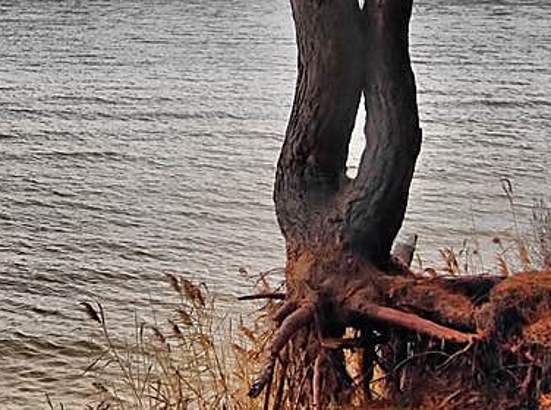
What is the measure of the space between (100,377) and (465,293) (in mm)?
4010

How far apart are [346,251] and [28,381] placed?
383 centimetres

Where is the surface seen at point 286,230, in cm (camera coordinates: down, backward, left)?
(18, -813, -7)

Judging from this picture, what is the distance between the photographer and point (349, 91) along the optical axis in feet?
25.4

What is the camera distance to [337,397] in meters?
7.51

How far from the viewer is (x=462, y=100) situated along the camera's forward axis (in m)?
31.5

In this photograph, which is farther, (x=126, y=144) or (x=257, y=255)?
(x=126, y=144)

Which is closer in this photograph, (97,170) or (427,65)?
(97,170)

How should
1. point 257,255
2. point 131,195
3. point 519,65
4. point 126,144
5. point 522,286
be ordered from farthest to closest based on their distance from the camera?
1. point 519,65
2. point 126,144
3. point 131,195
4. point 257,255
5. point 522,286

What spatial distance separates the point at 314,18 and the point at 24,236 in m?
8.63

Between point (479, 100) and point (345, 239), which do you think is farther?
point (479, 100)

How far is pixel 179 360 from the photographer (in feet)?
34.6

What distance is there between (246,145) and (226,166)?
2695 millimetres

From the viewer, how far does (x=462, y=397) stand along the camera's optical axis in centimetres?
717

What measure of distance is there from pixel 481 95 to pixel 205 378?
23.6 m

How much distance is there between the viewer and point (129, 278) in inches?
526

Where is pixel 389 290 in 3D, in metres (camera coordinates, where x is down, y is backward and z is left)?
(0.54, -7.61, -0.72)

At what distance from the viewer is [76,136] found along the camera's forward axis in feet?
79.8

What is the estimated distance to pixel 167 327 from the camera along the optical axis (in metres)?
11.4

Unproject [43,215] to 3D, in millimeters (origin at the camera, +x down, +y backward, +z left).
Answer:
(166, -16505, 3335)

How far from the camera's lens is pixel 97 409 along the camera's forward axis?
864 cm

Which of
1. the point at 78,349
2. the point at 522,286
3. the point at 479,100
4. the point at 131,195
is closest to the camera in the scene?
the point at 522,286

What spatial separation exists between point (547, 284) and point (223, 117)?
2079 centimetres
